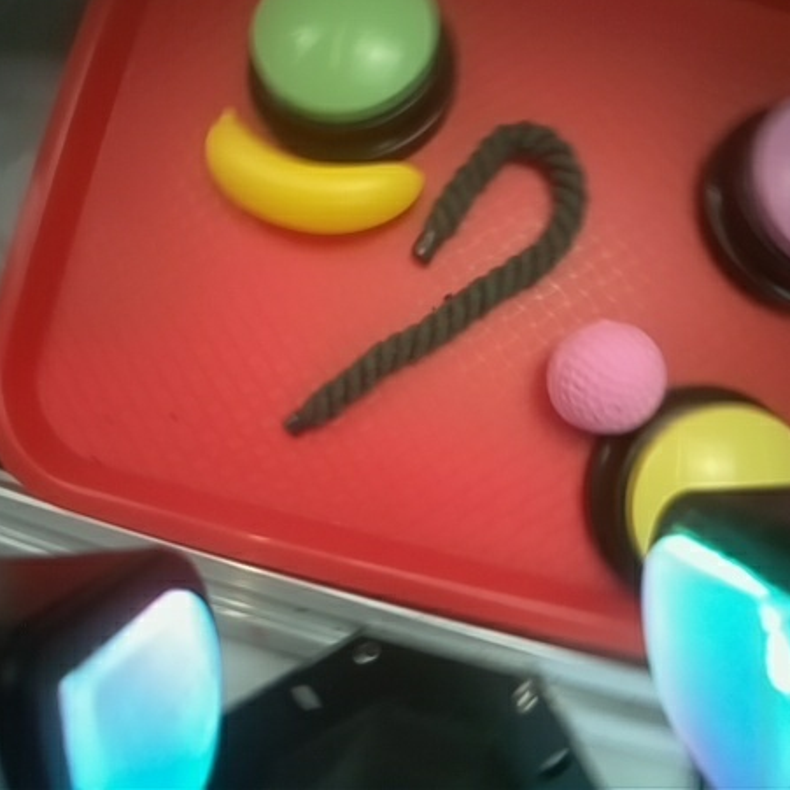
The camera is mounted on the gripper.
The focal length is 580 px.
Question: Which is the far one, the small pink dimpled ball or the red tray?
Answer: The red tray.

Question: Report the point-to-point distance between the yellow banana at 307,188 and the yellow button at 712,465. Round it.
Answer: 7 inches.

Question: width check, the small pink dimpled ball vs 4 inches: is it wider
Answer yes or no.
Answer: No.

